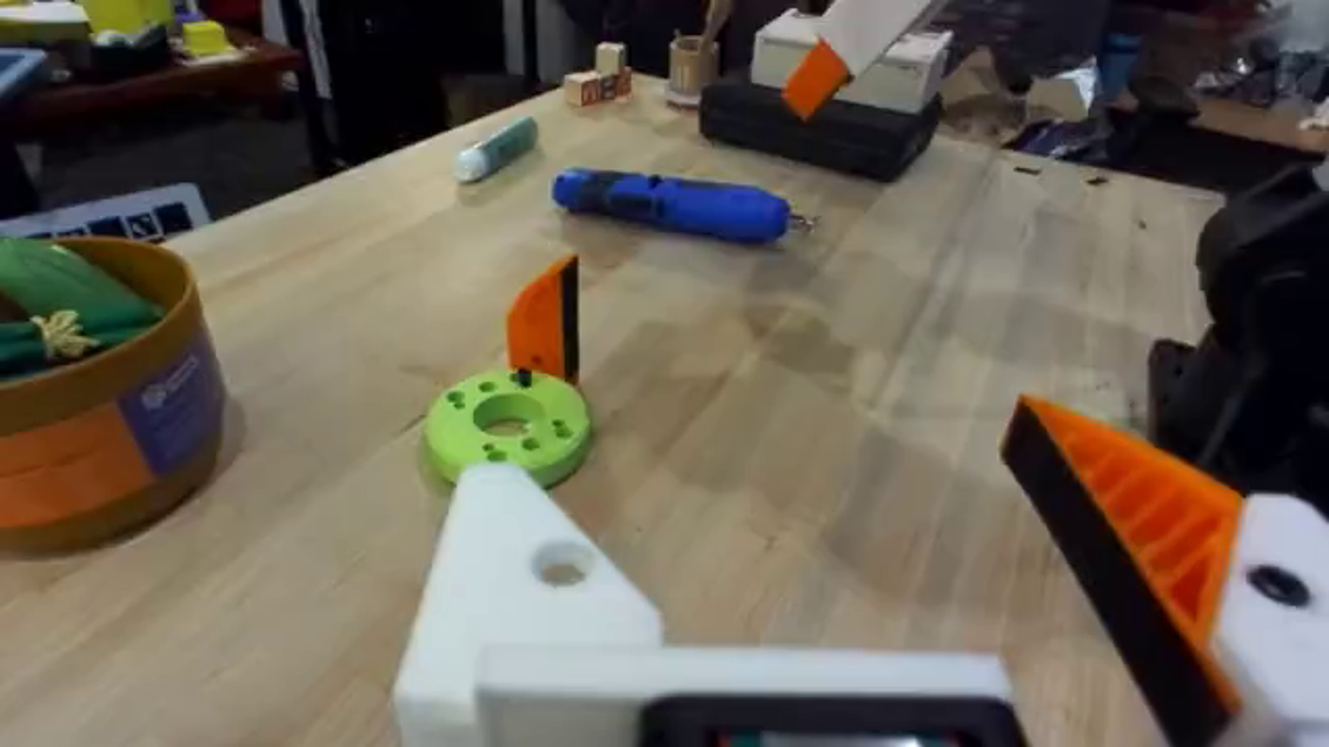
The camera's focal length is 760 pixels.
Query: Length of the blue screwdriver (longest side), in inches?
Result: 8.1
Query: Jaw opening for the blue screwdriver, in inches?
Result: 1.8
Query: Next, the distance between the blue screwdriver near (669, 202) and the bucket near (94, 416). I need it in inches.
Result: 17.0
